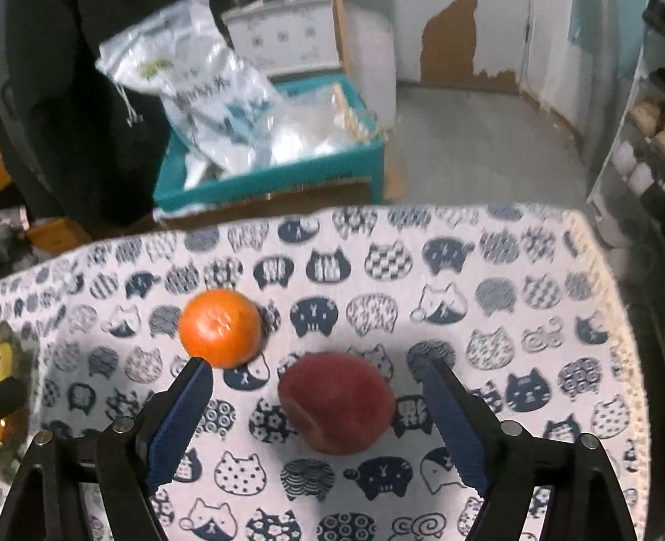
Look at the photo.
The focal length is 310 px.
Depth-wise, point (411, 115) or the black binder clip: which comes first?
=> Not in the image.
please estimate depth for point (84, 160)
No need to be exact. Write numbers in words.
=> Forty-four centimetres.
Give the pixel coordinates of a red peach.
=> (337, 402)
